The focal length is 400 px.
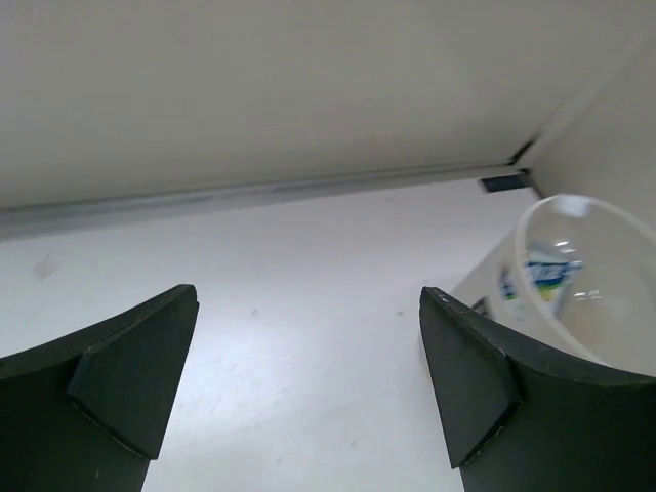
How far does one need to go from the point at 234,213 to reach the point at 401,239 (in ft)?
0.87

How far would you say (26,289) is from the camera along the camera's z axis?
18.81 inches

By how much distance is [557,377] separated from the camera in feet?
0.22

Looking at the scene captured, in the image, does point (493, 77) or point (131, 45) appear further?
point (493, 77)

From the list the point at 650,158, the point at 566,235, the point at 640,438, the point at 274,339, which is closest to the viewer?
the point at 640,438

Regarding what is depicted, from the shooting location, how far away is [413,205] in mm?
689

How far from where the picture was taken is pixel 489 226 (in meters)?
0.71

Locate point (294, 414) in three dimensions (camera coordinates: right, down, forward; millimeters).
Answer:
(-30, 195, 475)

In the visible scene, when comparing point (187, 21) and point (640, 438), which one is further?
point (187, 21)

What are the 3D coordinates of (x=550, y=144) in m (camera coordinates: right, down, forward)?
(0.465, -0.214, 0.804)

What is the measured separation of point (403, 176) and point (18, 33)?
0.56 m

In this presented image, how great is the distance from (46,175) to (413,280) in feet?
1.71

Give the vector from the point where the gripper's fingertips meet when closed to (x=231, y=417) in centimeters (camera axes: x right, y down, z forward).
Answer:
(-9.7, 17.5, 30.9)

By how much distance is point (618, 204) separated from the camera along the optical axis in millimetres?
713

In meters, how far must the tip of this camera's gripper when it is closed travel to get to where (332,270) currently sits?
0.44

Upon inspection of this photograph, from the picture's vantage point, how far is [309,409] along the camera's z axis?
48.2 centimetres

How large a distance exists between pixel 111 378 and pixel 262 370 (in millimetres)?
420

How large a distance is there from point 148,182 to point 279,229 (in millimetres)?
199

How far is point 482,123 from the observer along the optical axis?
703 mm

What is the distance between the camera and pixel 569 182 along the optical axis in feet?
2.60

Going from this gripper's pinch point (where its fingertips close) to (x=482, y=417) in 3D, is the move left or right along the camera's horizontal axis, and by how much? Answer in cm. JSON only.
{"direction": "right", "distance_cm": 4.2}

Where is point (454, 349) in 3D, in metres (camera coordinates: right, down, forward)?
(0.037, 0.027, 0.110)

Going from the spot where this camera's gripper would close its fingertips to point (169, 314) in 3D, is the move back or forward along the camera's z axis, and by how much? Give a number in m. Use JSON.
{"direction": "back", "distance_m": 0.024}

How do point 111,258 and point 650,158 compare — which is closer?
point 111,258

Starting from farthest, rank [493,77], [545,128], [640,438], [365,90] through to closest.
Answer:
[545,128]
[493,77]
[365,90]
[640,438]

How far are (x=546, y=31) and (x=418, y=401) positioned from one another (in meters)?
0.54

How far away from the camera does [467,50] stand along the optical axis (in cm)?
54.9
